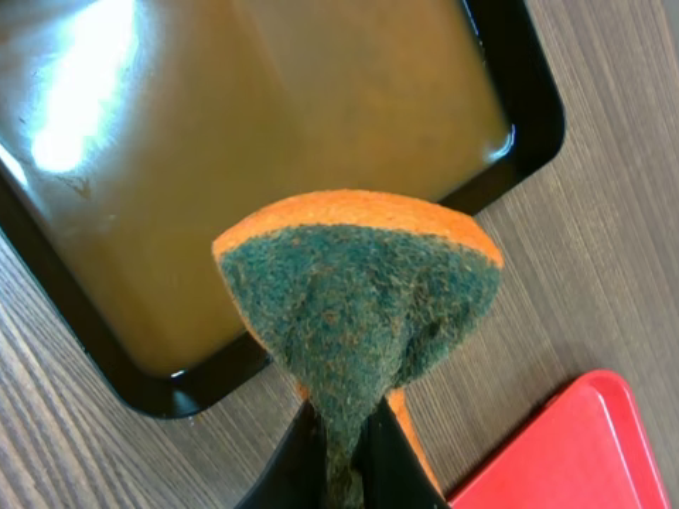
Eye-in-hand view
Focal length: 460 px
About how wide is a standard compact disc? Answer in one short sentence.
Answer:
A standard compact disc is about 12 centimetres across.
Relative to the camera, is pixel (454, 395) nearer than pixel (70, 139)?
Answer:
No.
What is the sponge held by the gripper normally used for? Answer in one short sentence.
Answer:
It is normally used for scrubbing and washing dishes or surfaces.
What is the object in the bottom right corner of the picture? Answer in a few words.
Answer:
A red tray
In three-dimensional space, how far apart are the tray seen at (579, 446) and pixel (70, 139)?
Answer:
Around 0.370 metres.
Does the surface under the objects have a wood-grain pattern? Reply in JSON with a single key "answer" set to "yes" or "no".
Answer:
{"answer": "yes"}
What distance is pixel (652, 414) from the camera at?
Answer:
Around 0.373 metres.
Given the tray seen at (579, 446) and pixel (364, 344), return the one closer to the camera.
Answer:
Pixel (364, 344).
